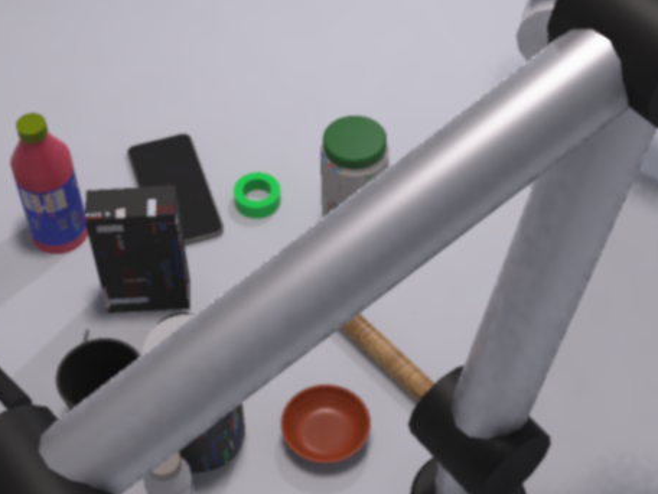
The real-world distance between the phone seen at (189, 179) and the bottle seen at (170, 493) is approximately 43cm.
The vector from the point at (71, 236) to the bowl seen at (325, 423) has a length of 35cm.
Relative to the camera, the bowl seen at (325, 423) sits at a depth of 126cm.
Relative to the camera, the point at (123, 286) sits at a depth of 132cm.
